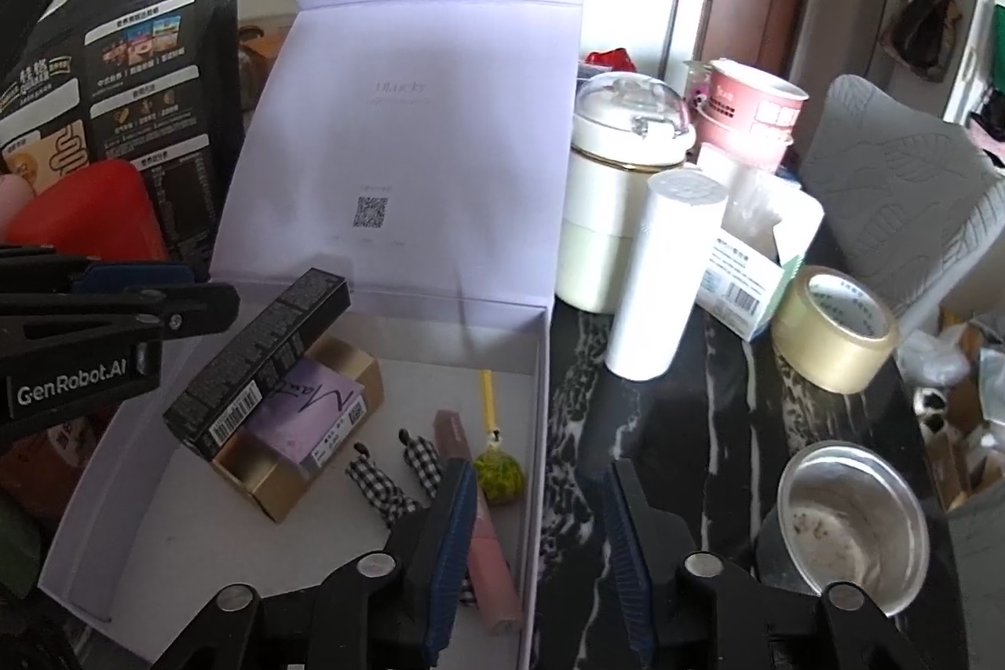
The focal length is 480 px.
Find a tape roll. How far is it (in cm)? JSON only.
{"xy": [835, 335], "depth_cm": 29.8}
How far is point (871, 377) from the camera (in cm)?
31.1
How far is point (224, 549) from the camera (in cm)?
19.2
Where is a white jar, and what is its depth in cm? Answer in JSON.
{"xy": [630, 129], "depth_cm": 25.3}
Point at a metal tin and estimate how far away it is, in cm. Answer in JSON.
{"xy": [848, 519], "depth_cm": 22.6}
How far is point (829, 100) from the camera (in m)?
0.584
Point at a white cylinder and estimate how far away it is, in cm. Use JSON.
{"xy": [682, 214], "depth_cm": 22.8}
